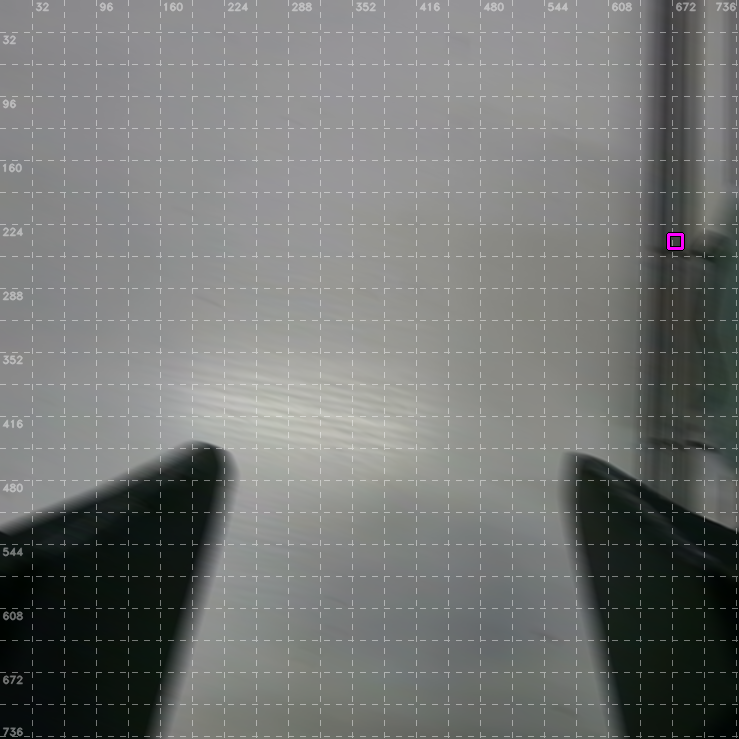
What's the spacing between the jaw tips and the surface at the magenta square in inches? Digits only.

11.6

